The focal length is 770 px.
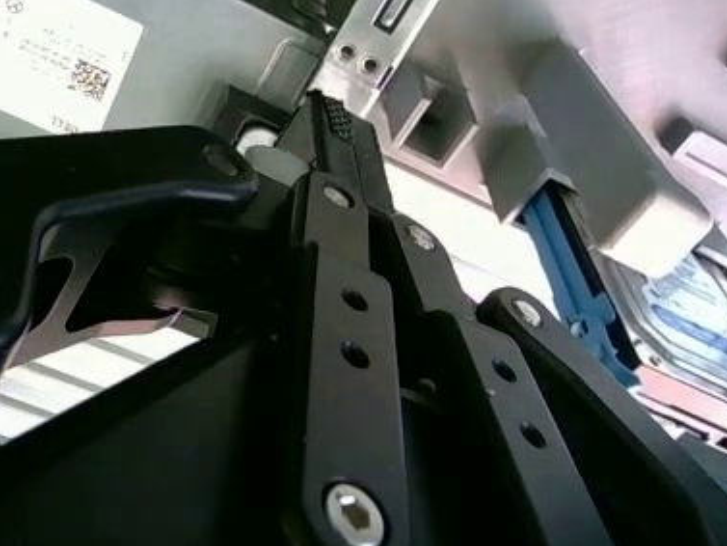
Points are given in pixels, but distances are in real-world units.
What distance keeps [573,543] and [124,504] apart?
0.041 metres

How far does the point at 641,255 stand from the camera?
0.266 metres

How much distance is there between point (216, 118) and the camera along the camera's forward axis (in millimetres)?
201

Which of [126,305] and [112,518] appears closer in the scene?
[112,518]

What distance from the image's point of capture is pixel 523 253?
0.447m

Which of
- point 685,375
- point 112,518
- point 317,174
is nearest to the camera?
point 112,518

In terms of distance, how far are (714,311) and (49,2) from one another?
0.970 ft

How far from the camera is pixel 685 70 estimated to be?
0.376 metres

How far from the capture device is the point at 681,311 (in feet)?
1.087

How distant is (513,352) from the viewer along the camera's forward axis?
0.340 feet

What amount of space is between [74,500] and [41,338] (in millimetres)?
35

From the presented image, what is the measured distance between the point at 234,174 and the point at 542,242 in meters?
0.263

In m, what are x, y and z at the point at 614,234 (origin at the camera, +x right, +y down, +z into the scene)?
(0.082, -0.013, 0.261)

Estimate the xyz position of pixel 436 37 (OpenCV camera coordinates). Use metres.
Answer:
(0.035, -0.111, 0.358)

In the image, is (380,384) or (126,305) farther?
(126,305)

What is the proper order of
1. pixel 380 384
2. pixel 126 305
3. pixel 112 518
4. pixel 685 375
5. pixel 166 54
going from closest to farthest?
pixel 112 518 < pixel 380 384 < pixel 126 305 < pixel 166 54 < pixel 685 375

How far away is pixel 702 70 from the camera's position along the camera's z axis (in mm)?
376

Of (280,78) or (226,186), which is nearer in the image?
(226,186)

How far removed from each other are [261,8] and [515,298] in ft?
0.371

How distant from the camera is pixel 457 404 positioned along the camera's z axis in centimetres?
9.3

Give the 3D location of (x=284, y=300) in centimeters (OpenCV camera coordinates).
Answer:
(-1.0, 0.3, 9.8)

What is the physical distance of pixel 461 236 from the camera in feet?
1.435

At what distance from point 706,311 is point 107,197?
0.310 m
